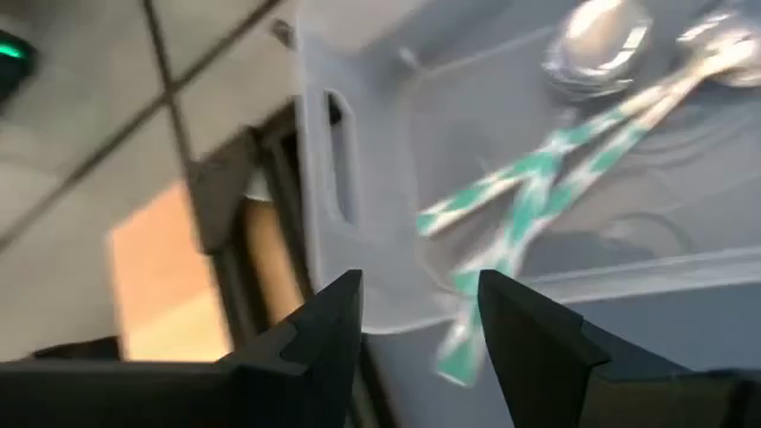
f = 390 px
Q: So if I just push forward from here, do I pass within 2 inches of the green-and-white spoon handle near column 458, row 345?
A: no
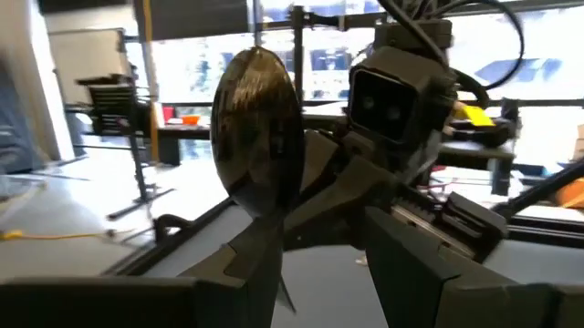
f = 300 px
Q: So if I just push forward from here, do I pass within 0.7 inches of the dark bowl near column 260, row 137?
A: no
